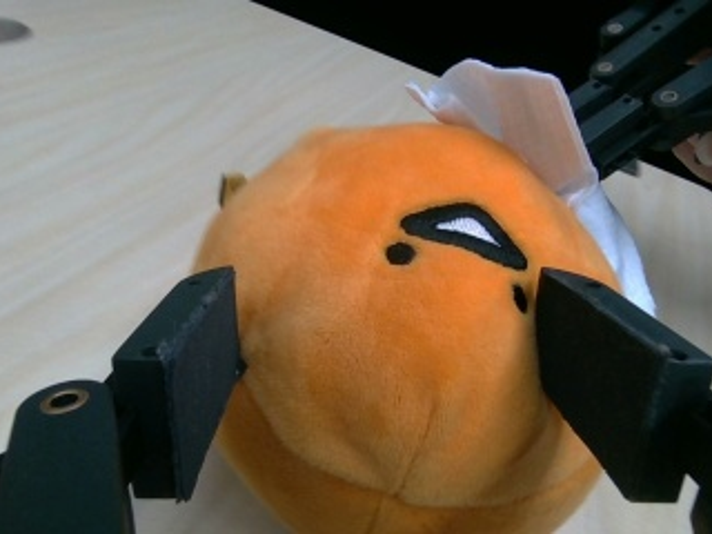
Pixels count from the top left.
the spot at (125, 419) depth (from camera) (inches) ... 2.5
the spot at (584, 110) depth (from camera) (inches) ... 6.7
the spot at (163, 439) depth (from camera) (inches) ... 2.6
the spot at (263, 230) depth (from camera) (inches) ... 3.9
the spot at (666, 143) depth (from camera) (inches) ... 6.6
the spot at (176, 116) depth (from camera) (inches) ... 11.6
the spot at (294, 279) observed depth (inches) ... 3.7
